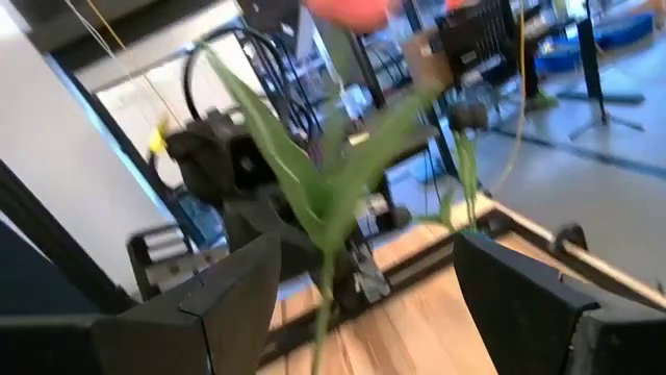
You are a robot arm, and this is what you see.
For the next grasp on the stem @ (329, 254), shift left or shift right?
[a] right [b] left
[b] left
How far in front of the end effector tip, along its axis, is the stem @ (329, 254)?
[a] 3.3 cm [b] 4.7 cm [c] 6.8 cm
[b] 4.7 cm
